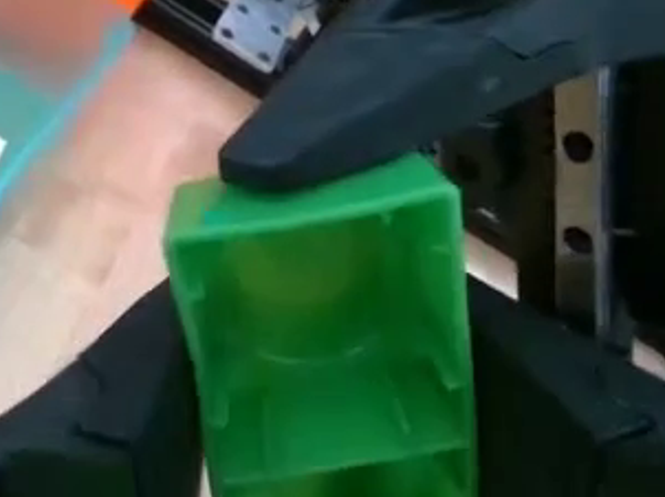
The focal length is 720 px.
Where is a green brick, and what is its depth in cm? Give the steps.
Position in the image: (318, 322)
Endpoints: (194, 371), (471, 352)
Size in pixels = sqrt((471 - 194)^2 + (371 - 352)^2) = 278 px
Real size ≈ 3.1 cm
Distance from the camera = focal length * real size / size in pixels = 720 * 3.1 / 278 = 8.0 cm
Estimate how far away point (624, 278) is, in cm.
14.7
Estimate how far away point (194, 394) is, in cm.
8.4
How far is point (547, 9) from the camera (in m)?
0.095
